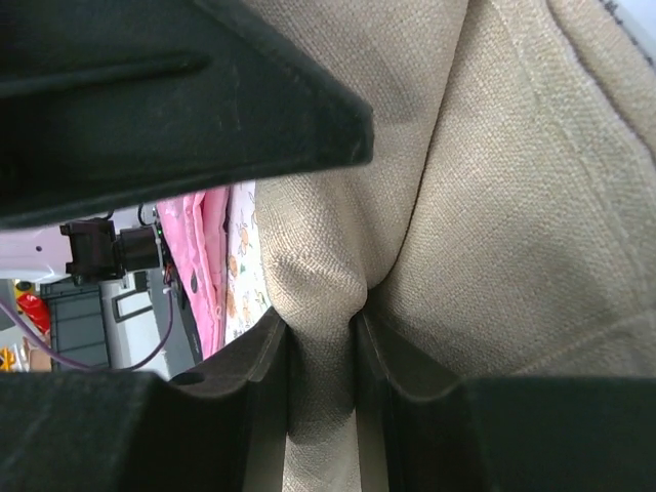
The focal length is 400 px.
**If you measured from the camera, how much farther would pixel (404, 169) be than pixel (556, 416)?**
7.6 cm

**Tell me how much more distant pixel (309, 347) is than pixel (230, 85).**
4.2 cm

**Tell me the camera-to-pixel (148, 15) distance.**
6.5 cm

